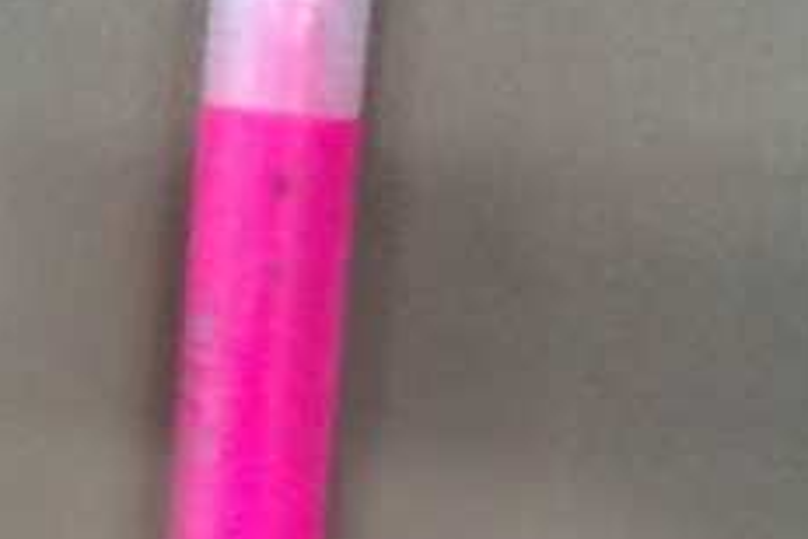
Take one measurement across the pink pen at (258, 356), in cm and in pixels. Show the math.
Physical span ≈ 1.4 cm
Edge pixels: (184, 351), (333, 363)
Apparent span = √((333 - 184)² + (363 - 351)²) = 149 px
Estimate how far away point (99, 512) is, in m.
0.141
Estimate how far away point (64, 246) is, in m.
0.135
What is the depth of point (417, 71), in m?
0.131
